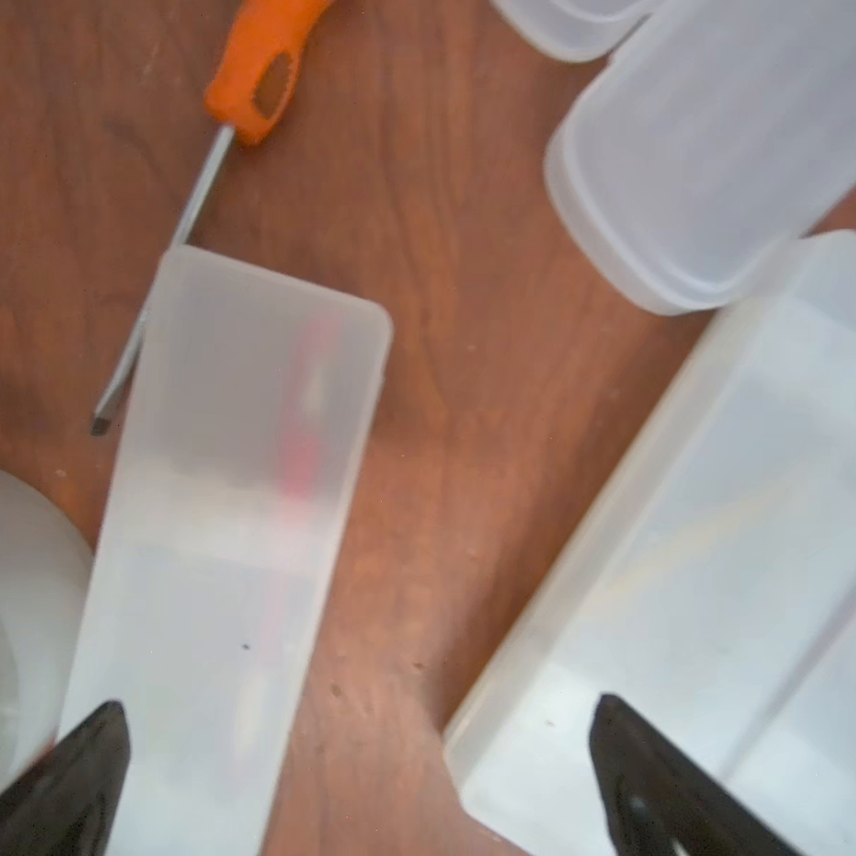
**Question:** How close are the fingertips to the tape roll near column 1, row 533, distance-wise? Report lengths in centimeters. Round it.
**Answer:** 12

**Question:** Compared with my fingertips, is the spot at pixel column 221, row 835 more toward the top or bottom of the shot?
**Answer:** bottom

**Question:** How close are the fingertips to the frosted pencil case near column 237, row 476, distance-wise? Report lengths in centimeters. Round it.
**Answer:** 7

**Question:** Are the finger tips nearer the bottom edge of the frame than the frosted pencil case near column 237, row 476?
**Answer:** yes

